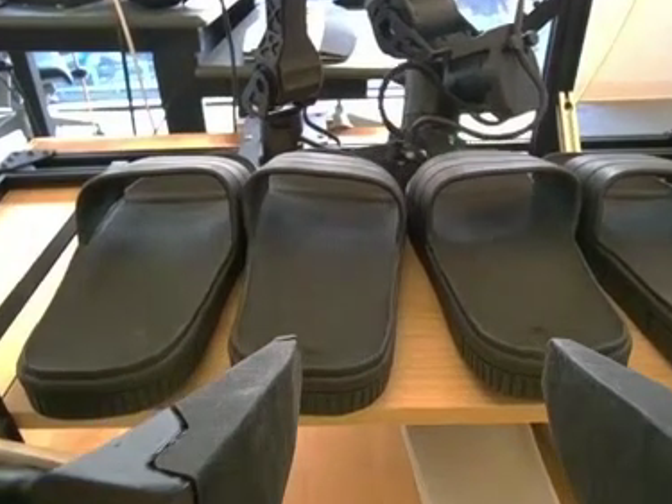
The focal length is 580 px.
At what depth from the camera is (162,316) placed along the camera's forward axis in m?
0.28

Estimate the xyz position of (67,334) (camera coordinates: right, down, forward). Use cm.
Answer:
(-12.0, 3.7, 26.3)

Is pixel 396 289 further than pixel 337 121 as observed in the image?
No

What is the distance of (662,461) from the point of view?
67mm

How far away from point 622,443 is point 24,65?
247.9 cm

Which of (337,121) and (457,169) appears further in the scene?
(337,121)

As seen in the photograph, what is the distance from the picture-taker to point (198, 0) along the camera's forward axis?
105.8 centimetres

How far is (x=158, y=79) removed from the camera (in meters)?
1.04

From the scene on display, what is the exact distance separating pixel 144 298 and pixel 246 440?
0.744 feet

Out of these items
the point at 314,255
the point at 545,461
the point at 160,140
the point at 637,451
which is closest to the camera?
the point at 637,451

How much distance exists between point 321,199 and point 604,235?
168mm

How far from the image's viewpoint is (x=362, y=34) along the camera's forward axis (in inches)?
43.11

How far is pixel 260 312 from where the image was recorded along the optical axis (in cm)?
27.8

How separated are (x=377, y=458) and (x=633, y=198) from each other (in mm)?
252

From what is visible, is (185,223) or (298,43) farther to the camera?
(298,43)

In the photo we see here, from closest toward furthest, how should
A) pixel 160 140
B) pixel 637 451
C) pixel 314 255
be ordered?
pixel 637 451 < pixel 314 255 < pixel 160 140

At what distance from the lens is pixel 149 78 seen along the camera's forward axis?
1.04m

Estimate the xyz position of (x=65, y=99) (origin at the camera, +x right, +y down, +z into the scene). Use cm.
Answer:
(-122.1, -68.8, 267.8)

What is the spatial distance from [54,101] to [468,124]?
2573mm

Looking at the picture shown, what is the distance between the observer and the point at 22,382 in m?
0.24

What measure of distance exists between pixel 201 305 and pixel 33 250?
46.6cm

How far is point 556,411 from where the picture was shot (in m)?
0.10

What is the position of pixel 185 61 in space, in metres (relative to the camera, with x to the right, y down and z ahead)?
(-0.260, -0.329, 1.022)
